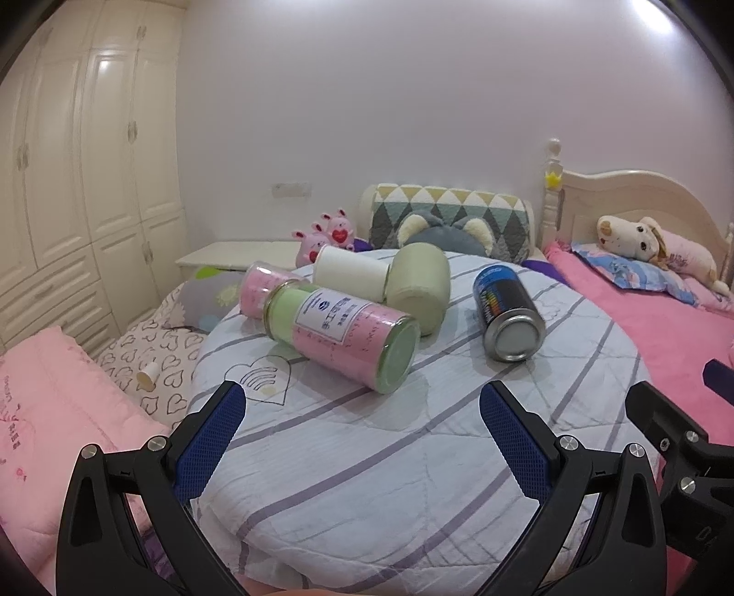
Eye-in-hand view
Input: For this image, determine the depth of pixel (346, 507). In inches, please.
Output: 5.2 in
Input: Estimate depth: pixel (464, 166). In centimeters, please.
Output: 108.8 cm
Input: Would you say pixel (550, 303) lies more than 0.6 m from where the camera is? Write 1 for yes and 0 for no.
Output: 0
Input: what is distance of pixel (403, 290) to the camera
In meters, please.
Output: 0.277 m
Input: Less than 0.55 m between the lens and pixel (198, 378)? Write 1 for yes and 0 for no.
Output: 1
